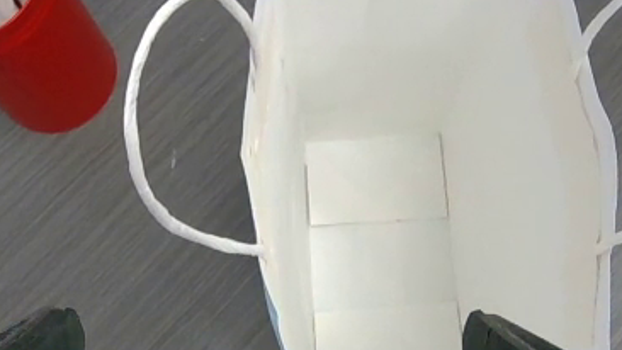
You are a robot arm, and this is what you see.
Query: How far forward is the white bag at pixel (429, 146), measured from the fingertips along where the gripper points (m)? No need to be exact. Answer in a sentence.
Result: Moving straight along its axis, the tool tip reaches the level of the white bag at pixel (429, 146) after 0.32 meters.
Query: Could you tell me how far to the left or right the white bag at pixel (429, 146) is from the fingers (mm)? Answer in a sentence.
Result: The arm's lateral step to align the jaws with the white bag at pixel (429, 146) is 121 millimeters right.
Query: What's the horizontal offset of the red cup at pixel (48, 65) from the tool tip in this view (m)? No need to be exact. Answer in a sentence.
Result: Lining my fingers up with the red cup at pixel (48, 65) takes a sideways move of 0.16 meters left.
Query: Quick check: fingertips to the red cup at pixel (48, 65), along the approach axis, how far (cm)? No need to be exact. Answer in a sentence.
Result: The approach depth from the fingertips to the red cup at pixel (48, 65) is about 32 centimeters.
